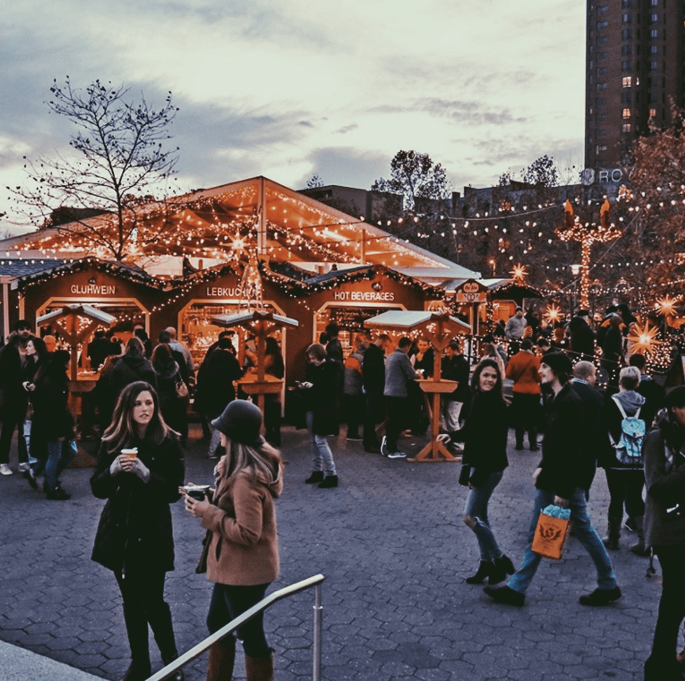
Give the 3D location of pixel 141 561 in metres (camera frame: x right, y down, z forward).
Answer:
(-1.07, 1.17, 3.97)

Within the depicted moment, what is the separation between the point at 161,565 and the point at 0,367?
20.1 feet

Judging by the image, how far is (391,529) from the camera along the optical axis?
733 centimetres

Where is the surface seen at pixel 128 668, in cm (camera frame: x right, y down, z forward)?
(-121, 185, 423)

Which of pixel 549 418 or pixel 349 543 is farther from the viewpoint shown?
pixel 349 543

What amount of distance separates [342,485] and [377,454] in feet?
6.77

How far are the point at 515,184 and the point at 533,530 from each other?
138ft

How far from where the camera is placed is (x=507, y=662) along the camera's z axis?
455 cm

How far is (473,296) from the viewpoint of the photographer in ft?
70.9

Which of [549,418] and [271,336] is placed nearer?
[549,418]

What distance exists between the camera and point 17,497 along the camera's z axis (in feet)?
27.5

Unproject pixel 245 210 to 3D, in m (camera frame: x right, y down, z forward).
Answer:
(-2.29, -3.05, 17.64)

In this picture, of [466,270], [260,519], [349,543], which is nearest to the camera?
[260,519]

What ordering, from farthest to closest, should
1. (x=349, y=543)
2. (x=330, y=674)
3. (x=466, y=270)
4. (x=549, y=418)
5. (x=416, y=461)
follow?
(x=466, y=270) > (x=416, y=461) > (x=349, y=543) > (x=549, y=418) > (x=330, y=674)

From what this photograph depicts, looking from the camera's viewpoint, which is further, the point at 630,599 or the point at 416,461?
the point at 416,461

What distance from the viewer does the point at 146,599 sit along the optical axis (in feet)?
13.4

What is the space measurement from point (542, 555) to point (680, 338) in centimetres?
1566

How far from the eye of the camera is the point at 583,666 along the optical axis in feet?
14.8

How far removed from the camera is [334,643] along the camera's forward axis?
15.8 feet

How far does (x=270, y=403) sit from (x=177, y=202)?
7.79 meters

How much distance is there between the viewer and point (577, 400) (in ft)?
17.3

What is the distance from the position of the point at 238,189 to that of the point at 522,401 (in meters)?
9.05

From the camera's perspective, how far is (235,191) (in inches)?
679
